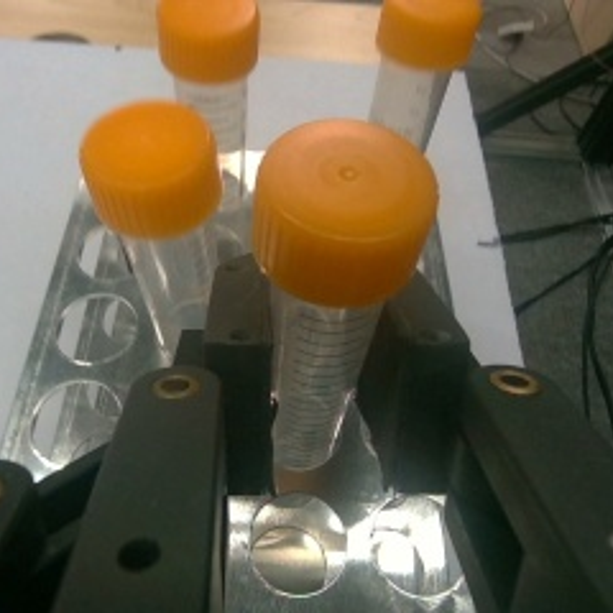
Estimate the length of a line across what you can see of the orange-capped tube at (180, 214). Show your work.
Physical size ≈ 1.7 cm
Opposite edges: (122, 243), (219, 196)
Size in pixels = √((219 - 122)² + (243 - 196)²) = 108 px
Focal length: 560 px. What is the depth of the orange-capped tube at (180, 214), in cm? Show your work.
Distance from the camera = focal length × physical size / size in pixels = 560 × 1.7 / 108 = 8.8 cm
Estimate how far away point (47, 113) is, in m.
0.28
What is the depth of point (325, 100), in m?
0.30
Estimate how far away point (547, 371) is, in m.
1.01
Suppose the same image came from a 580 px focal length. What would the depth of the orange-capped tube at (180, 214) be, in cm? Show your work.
Distance from the camera = focal length × physical size / size in pixels = 580 × 1.7 / 108 = 9.1 cm
